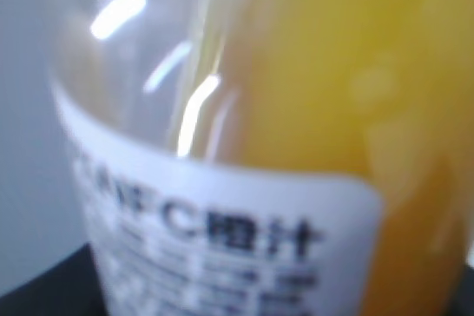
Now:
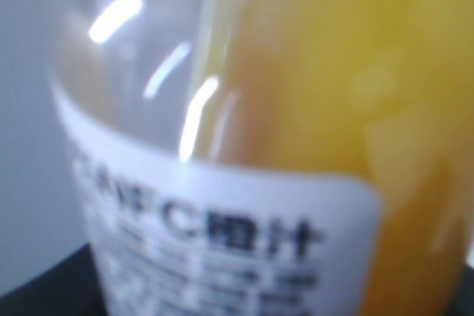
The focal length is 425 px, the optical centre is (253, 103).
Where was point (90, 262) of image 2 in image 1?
on the gripper
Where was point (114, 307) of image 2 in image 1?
on the gripper
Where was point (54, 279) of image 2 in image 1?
on the gripper
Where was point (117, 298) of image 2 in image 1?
on the gripper
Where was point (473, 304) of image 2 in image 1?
on the gripper
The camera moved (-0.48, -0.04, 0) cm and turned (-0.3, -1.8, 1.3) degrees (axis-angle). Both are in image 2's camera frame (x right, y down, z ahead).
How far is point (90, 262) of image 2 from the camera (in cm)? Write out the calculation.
Match in image 1: it moves with the camera, so can't triangulate
Estimated depth ≈ 7.9 cm
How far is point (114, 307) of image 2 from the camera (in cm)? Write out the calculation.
Match in image 1: it moves with the camera, so can't triangulate
Estimated depth ≈ 7.1 cm
